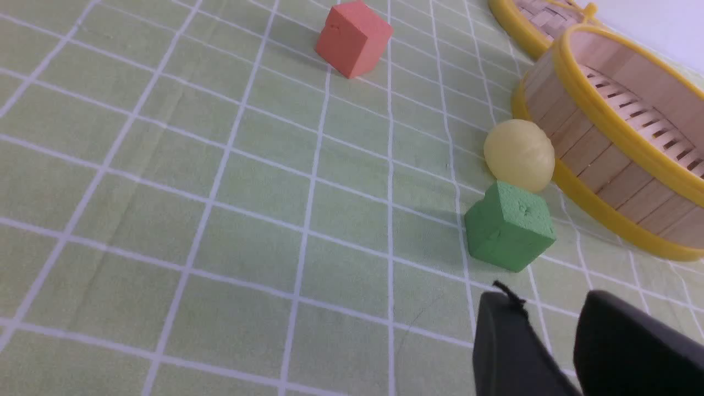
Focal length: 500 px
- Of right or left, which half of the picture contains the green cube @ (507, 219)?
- right
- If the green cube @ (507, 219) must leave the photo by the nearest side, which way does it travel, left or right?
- right
